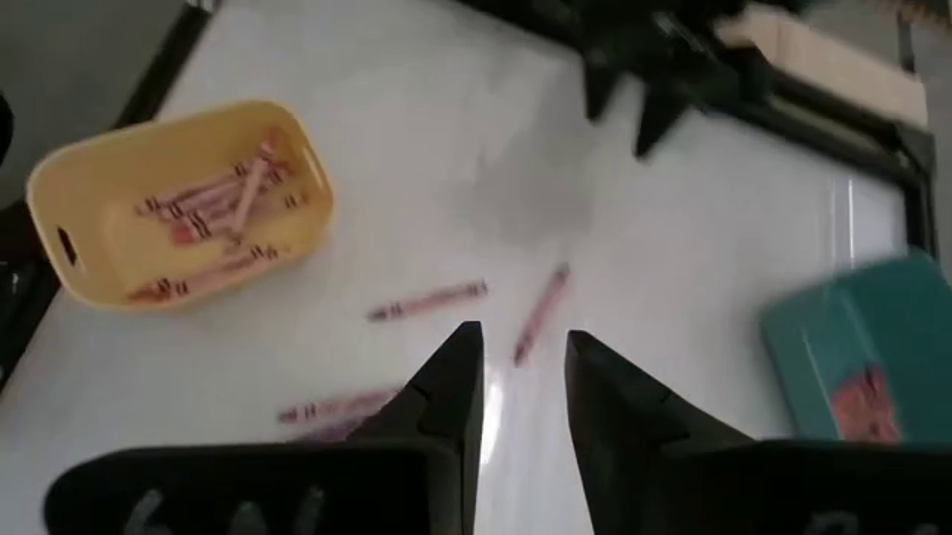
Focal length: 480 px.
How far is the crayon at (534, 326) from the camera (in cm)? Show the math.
Actual span ≈ 9.6 cm
Edge pixels: (514, 362), (569, 265)
Apparent span = √((569 − 514)² + (362 − 265)²) = 112 px
Depth = focal length × actual span ÷ apparent span = 480 × 9.6 ÷ 112 = 41.1 cm
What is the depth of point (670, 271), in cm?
44.0
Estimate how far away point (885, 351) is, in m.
0.457
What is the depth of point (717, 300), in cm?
44.4
